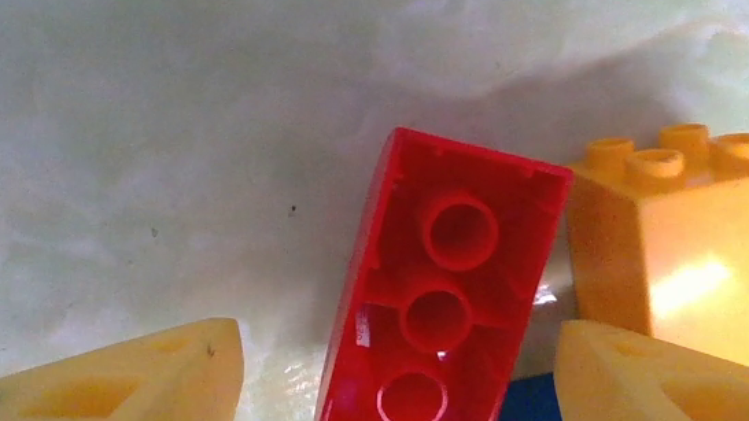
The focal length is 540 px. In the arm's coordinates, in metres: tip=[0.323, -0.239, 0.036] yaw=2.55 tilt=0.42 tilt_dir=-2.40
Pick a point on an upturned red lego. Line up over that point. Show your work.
Upturned red lego: at (441, 295)
Going straight down, the gripper lands at: (398, 310)
Error right in the picture ≈ 0.007 m
Error up in the picture ≈ 0.001 m
Picture right, in the arm's axes = (cos(yaw), sin(yaw)) = (cos(2.55), sin(2.55)) = (-0.830, 0.558)
Picture up, in the arm's axes = (-sin(yaw), cos(yaw)) = (-0.558, -0.830)
Move = error right × picture right + error up × picture up = 0.007 × (-0.830, 0.558) + 0.001 × (-0.558, -0.830) = (-0.006, 0.003) m
Goal = tip + move = (0.323, -0.239) + (-0.006, 0.003) = (0.317, -0.236) m
Distance to move = √((-0.006)² + 0.003²) = 0.007 m
Lined up before moving (within 0.02 m)? 0.007 < 0.02, so yes
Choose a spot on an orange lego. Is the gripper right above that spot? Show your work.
Orange lego: at (693, 242)
Going straight down, the gripper lands at: (398, 310)
Error right in the picture ≈ 0.047 m
Error up in the picture ≈ 0.015 m
Picture right, in the arm's axes = (cos(yaw), sin(yaw)) = (cos(2.55), sin(2.55)) = (-0.830, 0.558)
Picture up, in the arm's axes = (-sin(yaw), cos(yaw)) = (-0.558, -0.830)
Move = error right × picture right + error up × picture up = 0.047 × (-0.830, 0.558) + 0.015 × (-0.558, -0.830) = (-0.047, 0.014) m
Goal = tip + move = (0.323, -0.239) + (-0.047, 0.014) = (0.276, -0.225) m
Distance to move = √((-0.047)² + 0.014²) = 0.049 m
Lined up (within 0.02 m)? 0.049 ≥ 0.02, so no
